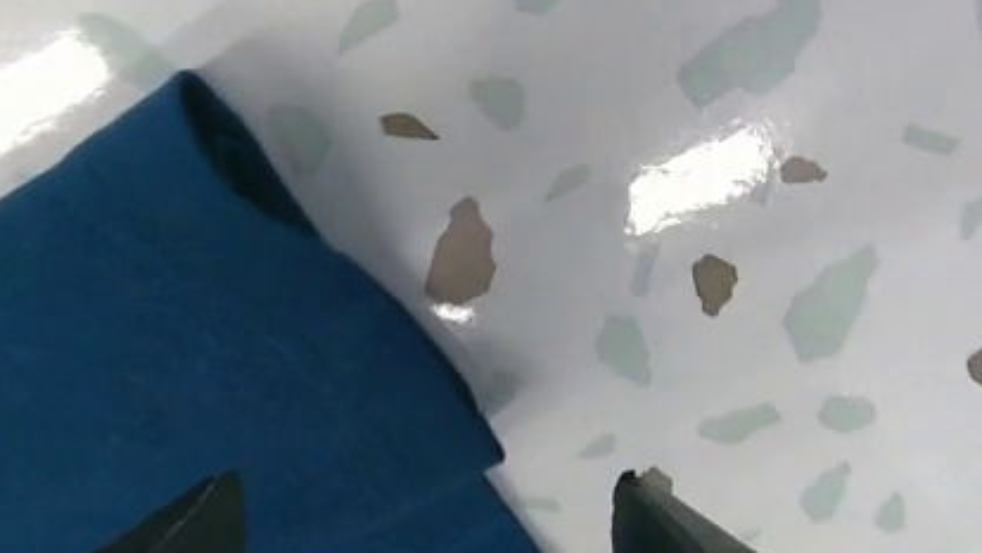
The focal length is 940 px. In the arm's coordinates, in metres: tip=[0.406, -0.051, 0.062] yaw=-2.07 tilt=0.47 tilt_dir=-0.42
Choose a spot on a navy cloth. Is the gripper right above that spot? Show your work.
Navy cloth: pixel (138, 326)
Going straight down, the gripper lands at: (437, 388)
Error right in the picture: about -0.059 m
Error up in the picture: about 0.014 m
Picture right, in the arm's axes = (cos(yaw), sin(yaw)) = (cos(-2.07), sin(-2.07)) = (-0.479, -0.878)
Picture up, in the arm's axes = (-sin(yaw), cos(yaw)) = (0.878, -0.479)
Move = error right * picture right + error up * picture up = -0.059 * (-0.479, -0.878) + 0.014 * (0.878, -0.479) = (0.041, 0.045) m
New position = tip + move = (0.406, -0.051) + (0.041, 0.045) = (0.447, -0.006) m
Distance to move = sqrt(0.041^2 + 0.045^2) = 0.061 m
Lined up (within 0.02 m)? 0.061 >= 0.02, so no
